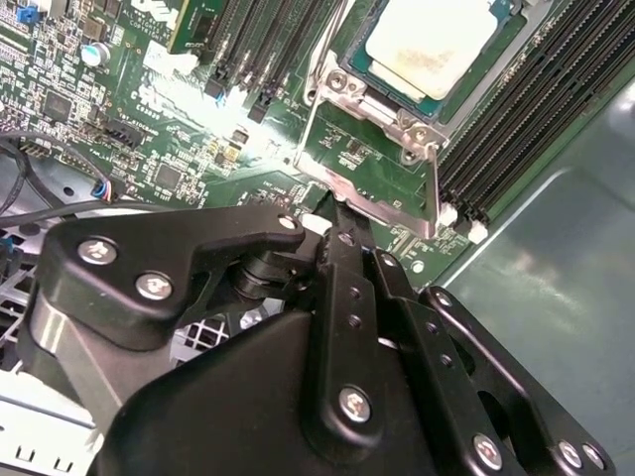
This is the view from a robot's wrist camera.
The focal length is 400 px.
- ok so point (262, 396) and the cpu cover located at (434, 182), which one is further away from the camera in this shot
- the cpu cover located at (434, 182)
